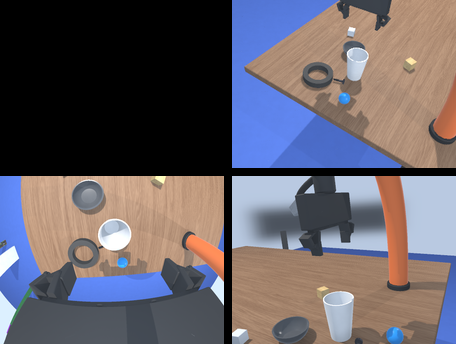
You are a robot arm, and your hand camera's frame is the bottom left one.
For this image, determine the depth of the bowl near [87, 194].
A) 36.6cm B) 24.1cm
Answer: B)
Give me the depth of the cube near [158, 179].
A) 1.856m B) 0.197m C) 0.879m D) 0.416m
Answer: B)
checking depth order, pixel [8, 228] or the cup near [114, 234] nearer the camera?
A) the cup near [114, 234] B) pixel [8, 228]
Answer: A)
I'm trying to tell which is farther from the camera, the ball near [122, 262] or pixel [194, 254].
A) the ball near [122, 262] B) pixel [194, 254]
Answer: B)
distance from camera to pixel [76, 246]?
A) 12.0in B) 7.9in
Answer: A)
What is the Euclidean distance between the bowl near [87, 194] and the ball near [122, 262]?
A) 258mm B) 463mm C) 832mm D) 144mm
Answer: A)
